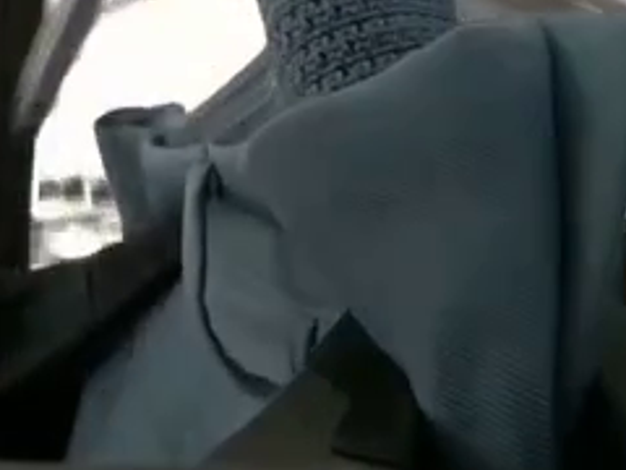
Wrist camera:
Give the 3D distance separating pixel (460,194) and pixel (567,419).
approx. 0.9 inches

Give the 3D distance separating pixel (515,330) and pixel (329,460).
approx. 0.9 inches

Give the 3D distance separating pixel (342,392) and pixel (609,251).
approx. 1.0 inches

